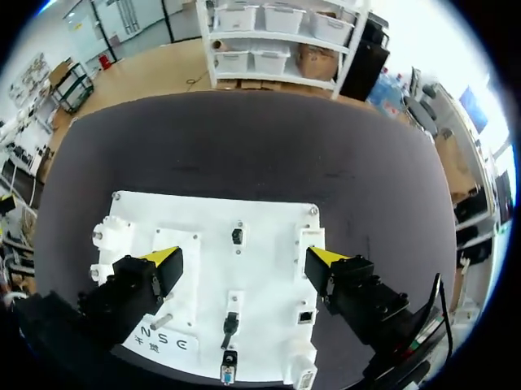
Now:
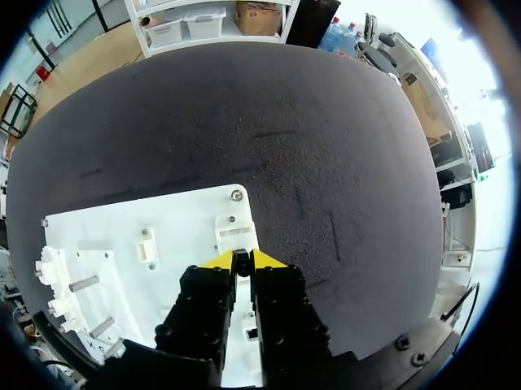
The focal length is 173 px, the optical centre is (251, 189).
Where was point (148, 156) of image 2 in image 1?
[248, 171]
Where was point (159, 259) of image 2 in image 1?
[246, 246]
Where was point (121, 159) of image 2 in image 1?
[223, 167]
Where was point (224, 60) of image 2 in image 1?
[306, 110]
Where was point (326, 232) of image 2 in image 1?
[364, 250]
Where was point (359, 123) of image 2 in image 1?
[396, 174]
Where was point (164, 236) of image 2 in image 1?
[255, 230]
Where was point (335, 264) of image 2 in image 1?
hidden
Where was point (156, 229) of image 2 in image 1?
[248, 224]
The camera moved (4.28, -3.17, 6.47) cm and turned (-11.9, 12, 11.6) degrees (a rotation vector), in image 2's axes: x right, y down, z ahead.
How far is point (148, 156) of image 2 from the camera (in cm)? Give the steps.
Same point in image 1: (248, 171)
Lens distortion: too large to triangulate
Estimated depth ≈ 14.7 cm
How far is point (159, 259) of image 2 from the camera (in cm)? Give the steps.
Same point in image 1: (246, 246)
Lens distortion: too large to triangulate
Estimated depth ≈ 12.6 cm
